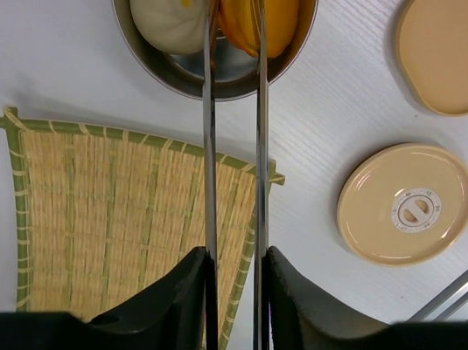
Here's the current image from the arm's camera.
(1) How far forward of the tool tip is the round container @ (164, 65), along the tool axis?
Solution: 14.2 centimeters.
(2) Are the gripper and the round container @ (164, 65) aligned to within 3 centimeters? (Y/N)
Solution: N.
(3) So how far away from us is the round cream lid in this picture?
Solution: 29.7 centimeters.
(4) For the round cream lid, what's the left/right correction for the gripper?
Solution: Right 15.0 centimeters.
